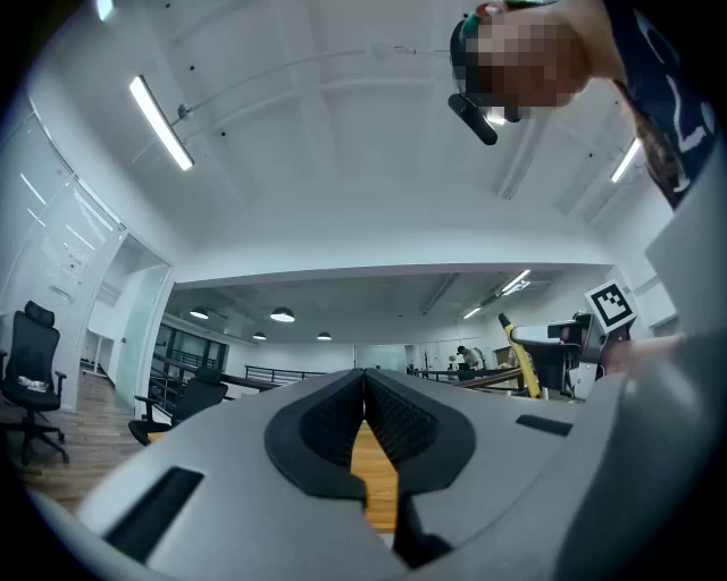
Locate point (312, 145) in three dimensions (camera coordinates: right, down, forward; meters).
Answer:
(-0.726, -2.064, 1.970)

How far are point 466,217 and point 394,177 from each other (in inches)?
51.10

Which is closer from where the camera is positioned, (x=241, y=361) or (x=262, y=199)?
(x=262, y=199)

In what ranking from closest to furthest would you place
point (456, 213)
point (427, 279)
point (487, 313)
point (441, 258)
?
point (441, 258) < point (456, 213) < point (427, 279) < point (487, 313)

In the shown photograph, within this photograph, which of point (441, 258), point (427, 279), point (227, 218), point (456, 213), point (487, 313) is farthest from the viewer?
point (487, 313)

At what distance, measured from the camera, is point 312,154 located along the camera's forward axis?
2094 millimetres

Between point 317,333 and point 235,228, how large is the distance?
5.930 meters

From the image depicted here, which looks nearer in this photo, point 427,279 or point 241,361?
point 427,279

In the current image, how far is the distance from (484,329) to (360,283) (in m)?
6.265

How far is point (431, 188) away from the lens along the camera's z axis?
2.342 m

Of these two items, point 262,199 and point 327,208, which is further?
point 262,199

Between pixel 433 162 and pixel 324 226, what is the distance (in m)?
1.965

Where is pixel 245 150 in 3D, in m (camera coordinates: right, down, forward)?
(-1.734, -2.061, 1.803)

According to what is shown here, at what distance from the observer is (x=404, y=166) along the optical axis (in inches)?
90.16

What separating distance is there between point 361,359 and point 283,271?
6.555 metres

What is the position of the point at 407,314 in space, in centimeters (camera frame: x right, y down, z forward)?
(192.9, 111.7, 744.6)

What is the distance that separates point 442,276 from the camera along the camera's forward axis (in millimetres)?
4961

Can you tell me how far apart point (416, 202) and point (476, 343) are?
7148mm

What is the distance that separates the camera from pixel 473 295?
19.026 ft

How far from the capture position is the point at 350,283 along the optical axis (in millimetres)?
5233

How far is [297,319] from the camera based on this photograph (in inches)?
303.60

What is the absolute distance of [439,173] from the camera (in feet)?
7.649

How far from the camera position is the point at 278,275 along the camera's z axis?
1923mm
